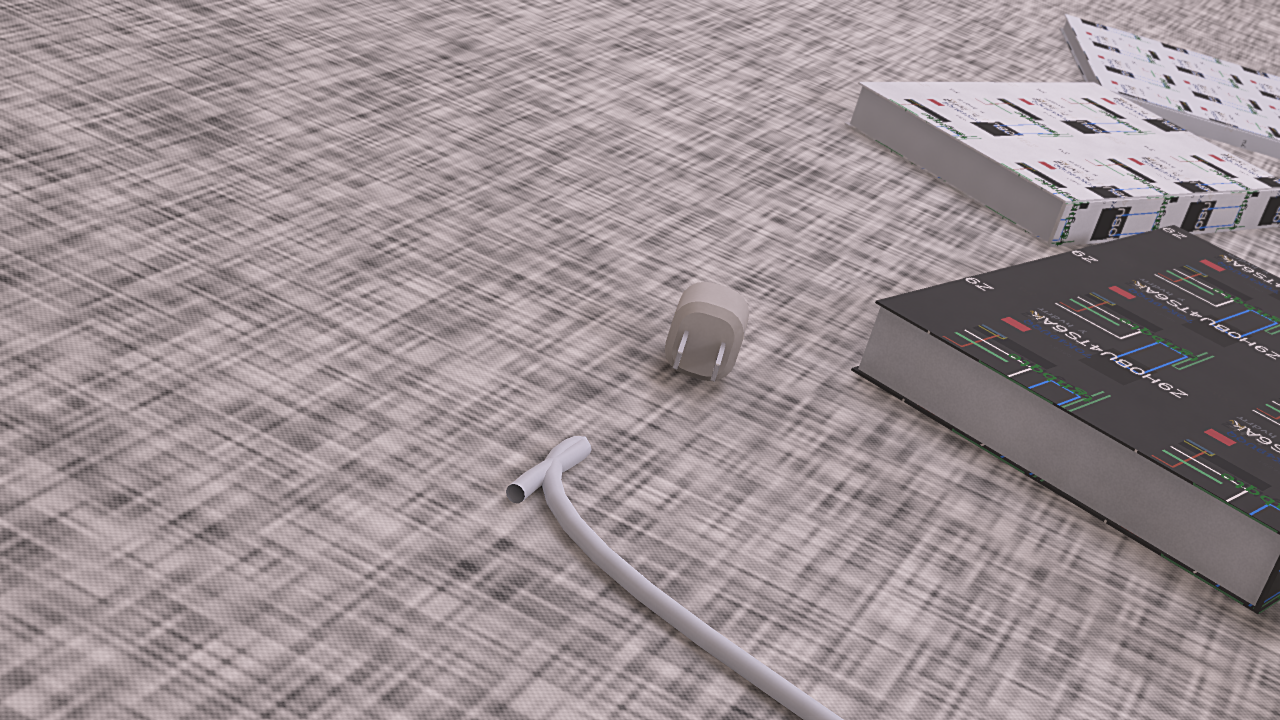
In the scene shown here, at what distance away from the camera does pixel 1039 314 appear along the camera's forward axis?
2.377 ft

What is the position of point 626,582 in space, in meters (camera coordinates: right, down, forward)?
(-0.004, 0.059, 0.528)

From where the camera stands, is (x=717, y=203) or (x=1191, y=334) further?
(x=717, y=203)

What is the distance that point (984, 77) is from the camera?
1.128 metres

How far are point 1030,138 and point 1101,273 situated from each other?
0.184 meters

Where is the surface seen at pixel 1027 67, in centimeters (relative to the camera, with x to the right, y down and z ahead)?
(22.9, -17.3, 117.7)

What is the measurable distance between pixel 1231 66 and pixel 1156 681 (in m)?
0.808

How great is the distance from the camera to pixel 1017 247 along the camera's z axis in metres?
0.875

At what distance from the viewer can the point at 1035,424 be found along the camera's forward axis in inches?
26.06

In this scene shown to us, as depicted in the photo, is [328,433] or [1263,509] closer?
[328,433]

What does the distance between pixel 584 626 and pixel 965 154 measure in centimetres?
47.1

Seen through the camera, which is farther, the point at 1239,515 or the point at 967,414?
the point at 967,414

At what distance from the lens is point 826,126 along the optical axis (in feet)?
3.146

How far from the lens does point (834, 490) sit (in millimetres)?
617

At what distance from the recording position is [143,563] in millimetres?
481

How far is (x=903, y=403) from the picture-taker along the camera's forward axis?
0.691 meters

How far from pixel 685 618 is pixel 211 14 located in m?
0.449

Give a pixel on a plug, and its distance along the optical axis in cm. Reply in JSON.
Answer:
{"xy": [707, 331], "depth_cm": 65.2}
